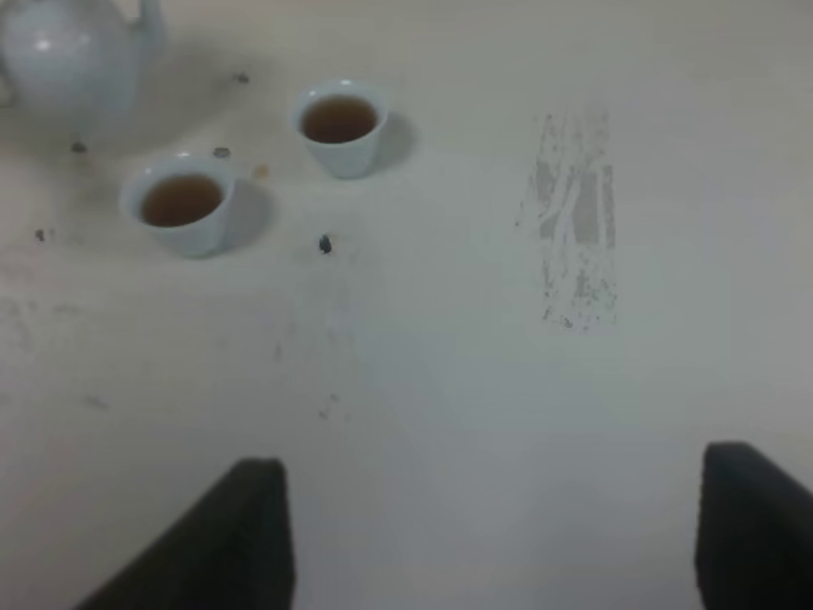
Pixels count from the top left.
Question: In a list sorted by decreasing x-coordinate, would an object exactly at the image centre come before or after the cups?
Answer: before

Question: Which way, right or left, is the wrong direction to pan the camera to centre the teapot?
Answer: right

Question: As a diptych made by cutting this image in two, which panel shows the teapot, left or right?
Answer: left

